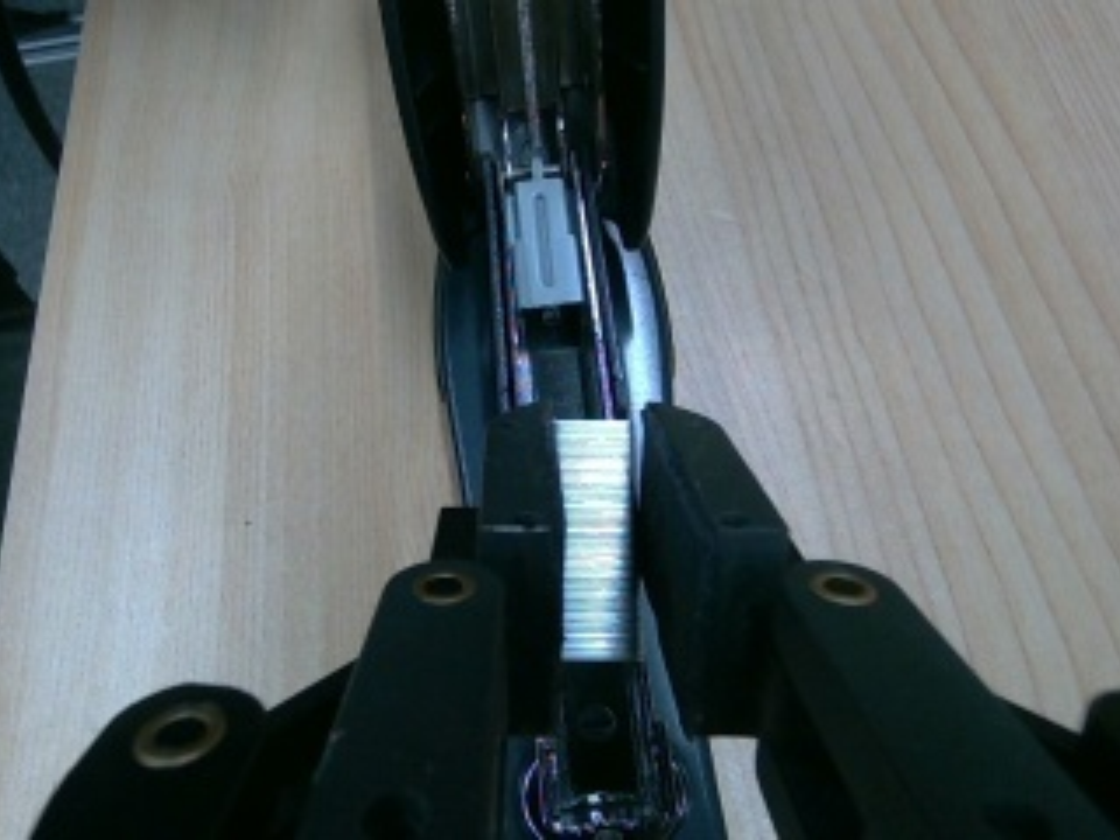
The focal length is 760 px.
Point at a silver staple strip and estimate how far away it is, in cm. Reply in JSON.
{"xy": [596, 460], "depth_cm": 10.4}
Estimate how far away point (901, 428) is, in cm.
16.9
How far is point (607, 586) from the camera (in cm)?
9.5
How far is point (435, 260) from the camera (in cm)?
19.6
